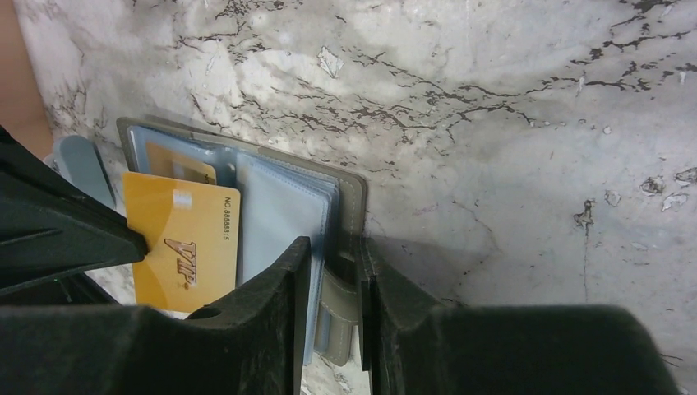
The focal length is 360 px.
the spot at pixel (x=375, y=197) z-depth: 142 mm
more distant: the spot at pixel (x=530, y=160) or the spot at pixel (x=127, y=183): the spot at pixel (x=127, y=183)
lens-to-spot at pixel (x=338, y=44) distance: 129 mm
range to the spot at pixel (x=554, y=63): 95 mm
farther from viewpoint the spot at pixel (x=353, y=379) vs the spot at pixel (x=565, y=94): the spot at pixel (x=353, y=379)
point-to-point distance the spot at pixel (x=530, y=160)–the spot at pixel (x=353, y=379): 145 mm
